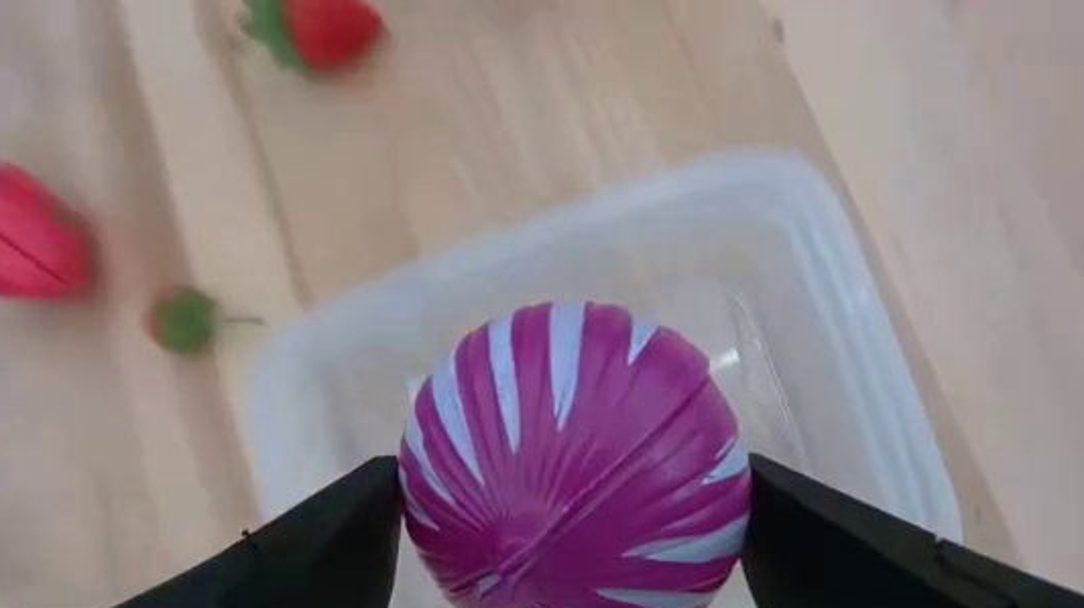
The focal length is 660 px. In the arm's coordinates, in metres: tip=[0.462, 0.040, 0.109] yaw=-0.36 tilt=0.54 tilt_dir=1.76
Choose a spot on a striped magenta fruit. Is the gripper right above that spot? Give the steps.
Striped magenta fruit: at (576, 478)
Spot straight below the gripper: (563, 482)
Error right in the picture ≈ 0.007 m
Error up in the picture ≈ 0.002 m
Picture right, in the arm's axes = (cos(yaw), sin(yaw)) = (cos(-0.36), sin(-0.36)) = (0.936, -0.352)
Picture up, in the arm's axes = (-sin(yaw), cos(yaw)) = (0.352, 0.936)
Move = error right × picture right + error up × picture up = 0.007 × (0.936, -0.352) + 0.002 × (0.352, 0.936) = (0.007, -0.001) m
Target = tip + move = (0.462, 0.040) + (0.007, -0.001) = (0.469, 0.039) m
Length of the move = √(0.007² + (-0.001)²) = 0.007 m
Lined up (within 0.02 m)? 0.007 < 0.02, so yes
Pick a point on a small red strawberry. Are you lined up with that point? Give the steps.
Small red strawberry: at (320, 33)
Spot straight below the gripper: (563, 482)
Error right in the picture ≈ -0.109 m
Error up in the picture ≈ 0.156 m
Picture right, in the arm's axes = (cos(yaw), sin(yaw)) = (cos(-0.36), sin(-0.36)) = (0.936, -0.352)
Picture up, in the arm's axes = (-sin(yaw), cos(yaw)) = (0.352, 0.936)
Move = error right × picture right + error up × picture up = -0.109 × (0.936, -0.352) + 0.156 × (0.352, 0.936) = (-0.047, 0.184) m
Target = tip + move = (0.462, 0.040) + (-0.047, 0.184) = (0.415, 0.224) m
Length of the move = √((-0.047)² + 0.184²) = 0.190 m
Lined up (within 0.02 m)? 0.190 ≥ 0.02, so no
